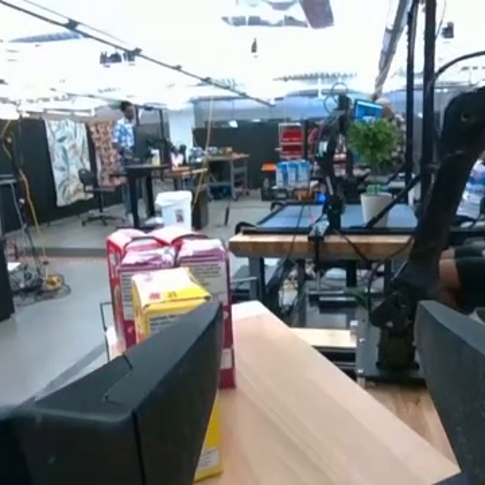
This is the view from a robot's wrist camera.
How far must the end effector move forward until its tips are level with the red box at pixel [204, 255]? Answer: The red box at pixel [204, 255] is 23.5cm ahead.
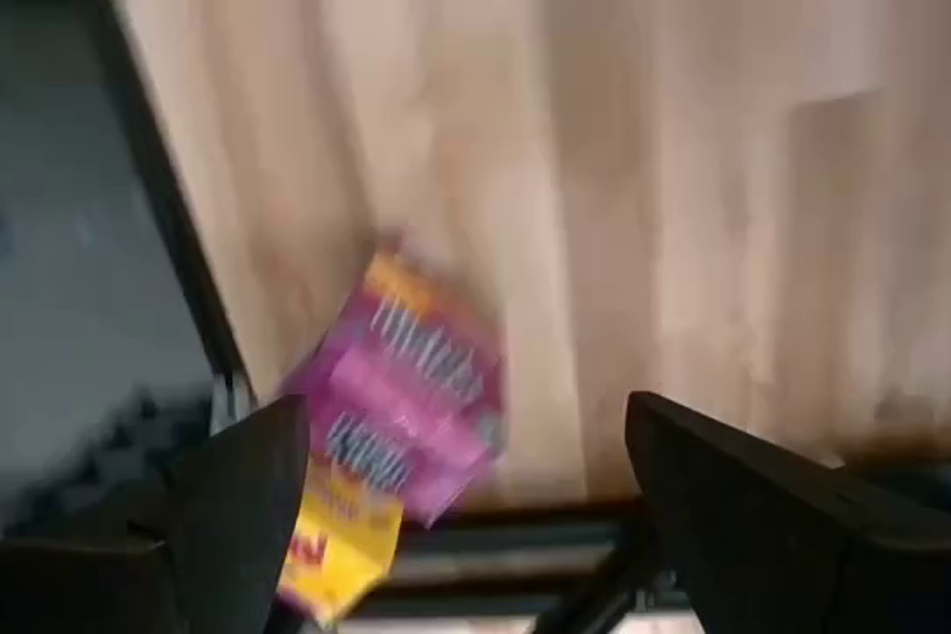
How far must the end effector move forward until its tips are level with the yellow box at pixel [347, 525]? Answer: The yellow box at pixel [347, 525] is 7.1cm ahead.
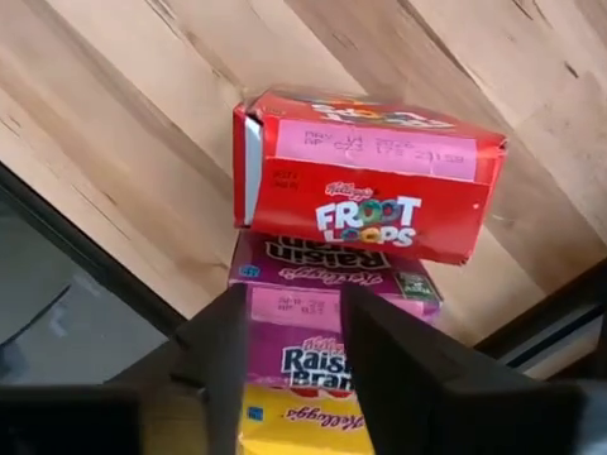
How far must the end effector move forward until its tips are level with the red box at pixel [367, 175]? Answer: The red box at pixel [367, 175] is 1.5cm ahead.
